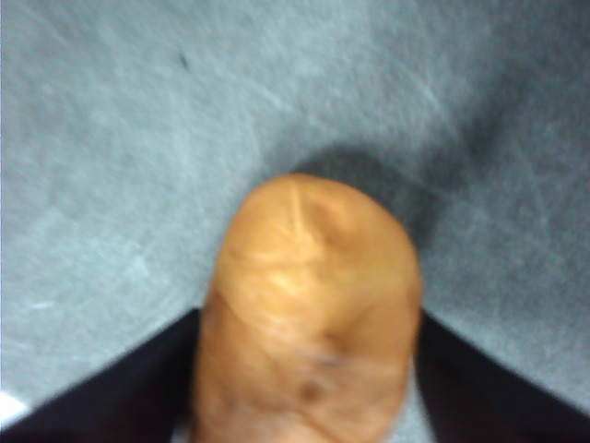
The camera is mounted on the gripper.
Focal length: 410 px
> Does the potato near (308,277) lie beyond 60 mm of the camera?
Yes.
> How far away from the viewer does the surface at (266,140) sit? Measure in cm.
12.6 cm.
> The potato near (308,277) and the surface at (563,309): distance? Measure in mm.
The distance is about 90 mm.
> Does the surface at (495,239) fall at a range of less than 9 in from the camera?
Yes.
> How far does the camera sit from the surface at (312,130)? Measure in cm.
The surface at (312,130) sits about 12.4 cm away.
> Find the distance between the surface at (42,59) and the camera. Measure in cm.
It's about 13.1 cm away.
